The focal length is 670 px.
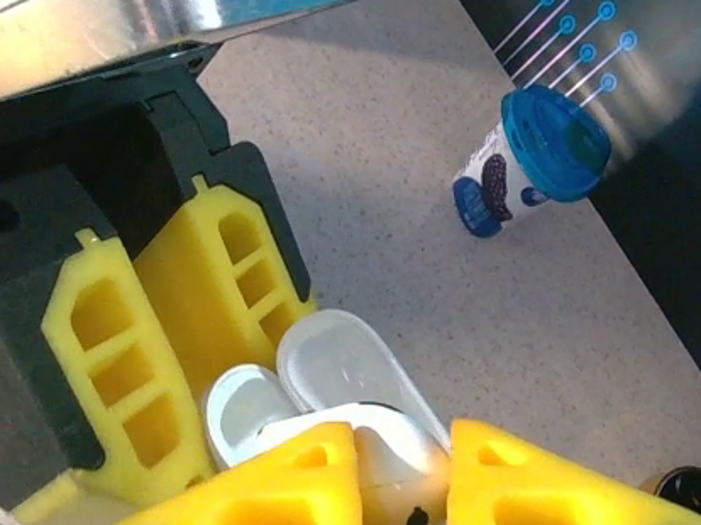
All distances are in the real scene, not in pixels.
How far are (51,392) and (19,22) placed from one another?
2.24 inches

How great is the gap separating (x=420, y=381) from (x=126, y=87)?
0.36 meters

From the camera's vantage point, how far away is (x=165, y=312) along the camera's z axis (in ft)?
0.48

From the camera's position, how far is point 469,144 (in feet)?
1.98

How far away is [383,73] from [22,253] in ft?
1.70

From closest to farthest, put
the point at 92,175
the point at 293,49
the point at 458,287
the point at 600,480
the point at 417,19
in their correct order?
the point at 600,480, the point at 92,175, the point at 458,287, the point at 293,49, the point at 417,19

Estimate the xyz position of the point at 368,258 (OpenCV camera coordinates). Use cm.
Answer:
(1.3, -0.4, 48.2)

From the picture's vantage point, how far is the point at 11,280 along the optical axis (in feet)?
0.34

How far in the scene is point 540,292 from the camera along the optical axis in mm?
555

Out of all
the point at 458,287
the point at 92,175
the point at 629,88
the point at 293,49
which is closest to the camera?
the point at 92,175

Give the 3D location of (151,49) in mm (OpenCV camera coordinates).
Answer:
(-21, -23, 70)

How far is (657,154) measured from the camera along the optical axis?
0.60 meters

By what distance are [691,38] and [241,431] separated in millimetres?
577

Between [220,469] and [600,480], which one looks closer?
[600,480]

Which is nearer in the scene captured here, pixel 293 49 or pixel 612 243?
pixel 293 49

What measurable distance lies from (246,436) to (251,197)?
50 millimetres

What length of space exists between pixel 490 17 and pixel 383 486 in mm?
698

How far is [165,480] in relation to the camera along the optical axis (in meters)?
0.12

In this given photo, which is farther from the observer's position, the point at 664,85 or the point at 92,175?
the point at 664,85

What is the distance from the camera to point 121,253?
119mm

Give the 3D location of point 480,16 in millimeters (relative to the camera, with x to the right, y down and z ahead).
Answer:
(143, -273, 709)

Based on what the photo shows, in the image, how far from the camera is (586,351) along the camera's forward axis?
548 mm

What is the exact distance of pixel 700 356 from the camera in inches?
24.13
